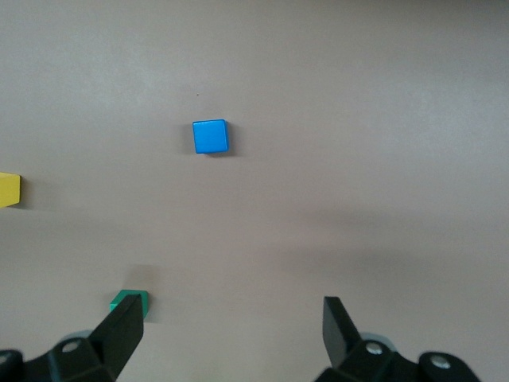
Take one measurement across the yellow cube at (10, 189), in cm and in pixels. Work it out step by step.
Actual size ~ 5.3 cm
Edges: (10, 173), (10, 204)
Size in pixels = 204 - 173 = 31 px
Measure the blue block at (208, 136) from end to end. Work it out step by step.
Actual size ~ 5.2 cm
Edges: (194, 138), (227, 135)
Size in pixels = sqrt((227 - 194)**2 + (138 - 135)**2) = 33 px
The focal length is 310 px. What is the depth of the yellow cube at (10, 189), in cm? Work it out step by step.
Depth = focal length * actual size / size in pixels = 310 * 5.3 / 31 = 53.0 cm
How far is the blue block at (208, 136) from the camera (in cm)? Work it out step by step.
Depth = focal length * actual size / size in pixels = 310 * 5.2 / 33 = 48.8 cm
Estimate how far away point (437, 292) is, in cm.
59.0
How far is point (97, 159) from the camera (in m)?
0.53
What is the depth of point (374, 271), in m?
0.58
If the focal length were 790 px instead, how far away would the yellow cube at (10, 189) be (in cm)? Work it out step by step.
Depth = focal length * actual size / size in pixels = 790 * 5.3 / 31 = 135.1 cm
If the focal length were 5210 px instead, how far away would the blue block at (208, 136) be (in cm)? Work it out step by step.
Depth = focal length * actual size / size in pixels = 5210 * 5.2 / 33 = 821.0 cm
